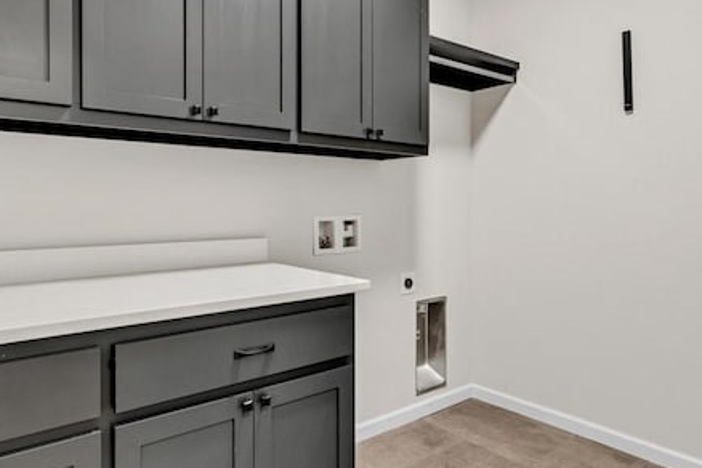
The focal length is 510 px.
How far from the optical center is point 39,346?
106 cm

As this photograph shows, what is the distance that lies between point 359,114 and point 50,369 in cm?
139

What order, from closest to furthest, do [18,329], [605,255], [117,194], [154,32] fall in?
1. [18,329]
2. [154,32]
3. [117,194]
4. [605,255]

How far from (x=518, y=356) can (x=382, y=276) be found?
96 cm

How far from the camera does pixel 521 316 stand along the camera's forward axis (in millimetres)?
2975

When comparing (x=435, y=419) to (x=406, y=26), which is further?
(x=435, y=419)

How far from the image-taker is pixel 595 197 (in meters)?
2.64

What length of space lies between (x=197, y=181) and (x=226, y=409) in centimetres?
92

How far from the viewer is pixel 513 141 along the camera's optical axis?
2.94 meters

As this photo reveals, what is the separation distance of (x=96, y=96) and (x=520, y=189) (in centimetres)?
228

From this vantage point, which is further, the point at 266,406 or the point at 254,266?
the point at 254,266

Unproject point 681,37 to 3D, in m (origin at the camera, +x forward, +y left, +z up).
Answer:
(2.33, -1.42, 0.86)

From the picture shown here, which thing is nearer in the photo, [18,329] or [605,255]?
[18,329]

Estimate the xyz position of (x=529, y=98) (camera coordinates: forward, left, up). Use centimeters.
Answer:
(285, -96, 74)

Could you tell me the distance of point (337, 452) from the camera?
1.68 meters

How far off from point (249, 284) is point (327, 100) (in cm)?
77

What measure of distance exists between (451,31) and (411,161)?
839mm

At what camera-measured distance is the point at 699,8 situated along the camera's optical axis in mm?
2278

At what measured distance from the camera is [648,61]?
2431 millimetres

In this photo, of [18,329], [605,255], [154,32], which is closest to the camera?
[18,329]

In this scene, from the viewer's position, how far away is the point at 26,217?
1.53 m

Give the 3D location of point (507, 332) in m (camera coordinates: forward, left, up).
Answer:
(3.04, -0.88, -0.56)

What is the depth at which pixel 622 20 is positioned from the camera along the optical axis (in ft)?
8.18
